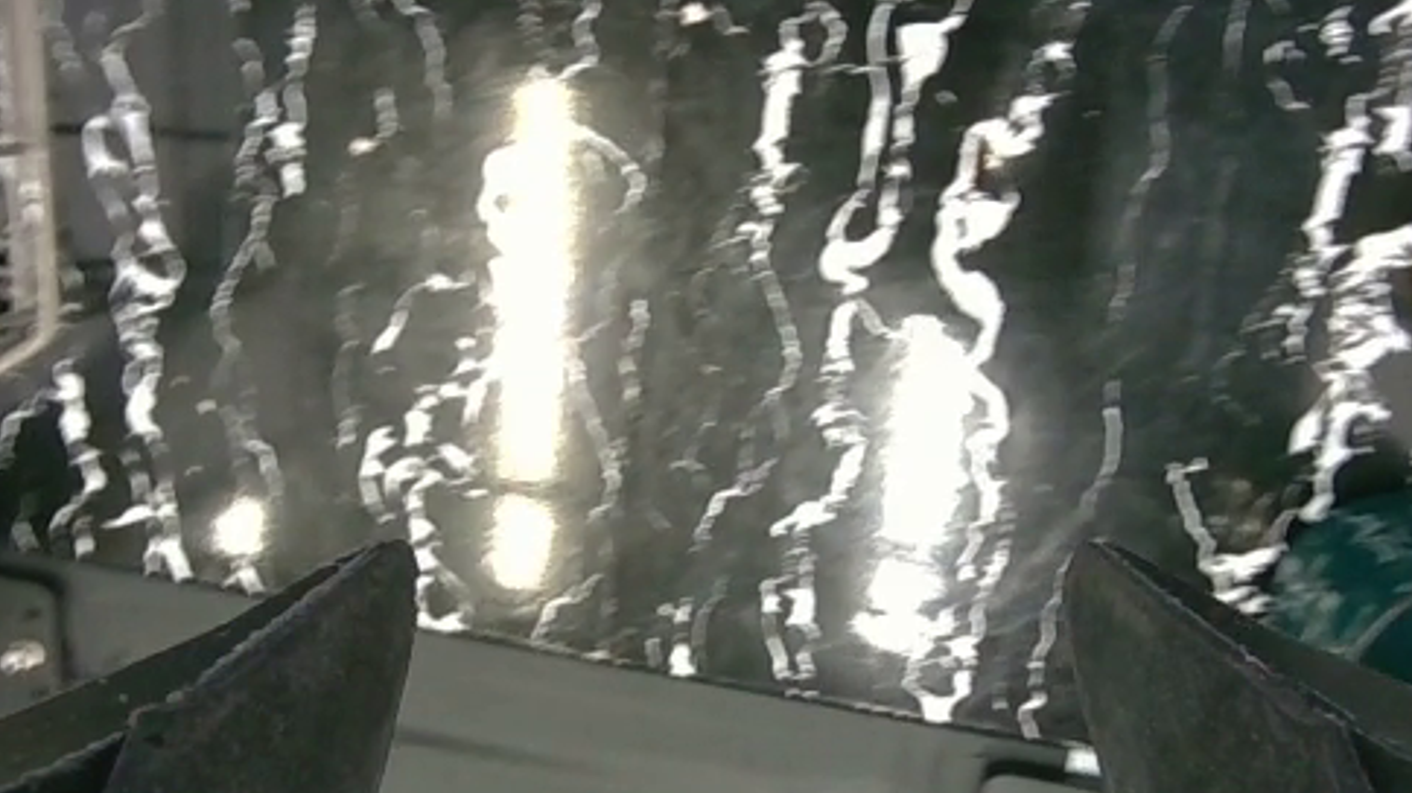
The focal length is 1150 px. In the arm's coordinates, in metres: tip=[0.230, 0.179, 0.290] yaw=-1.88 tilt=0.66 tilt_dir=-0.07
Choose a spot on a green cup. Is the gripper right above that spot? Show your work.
Green cup: pixel (1401, 584)
Going straight down, the gripper lands at: (887, 298)
Gap right in the image ~ 0.163 m
Gap up in the image ~ -0.079 m
Image right, in the arm's axes = (cos(yaw), sin(yaw)) = (cos(-1.88), sin(-1.88)) = (-0.304, -0.953)
Image up, in the arm's axes = (-sin(yaw), cos(yaw)) = (0.953, -0.304)
Move = gap right * image right + gap up * image up = 0.163 * (-0.304, -0.953) + (-0.079) * (0.953, -0.304) = (-0.125, -0.131) m
New position = tip + move = (0.230, 0.179) + (-0.125, -0.131) = (0.105, 0.048) m
Distance to move = sqrt((-0.125)**2 + (-0.131)**2) = 0.181 m
Lined up (within 0.02 m)? 0.181 >= 0.02, so no
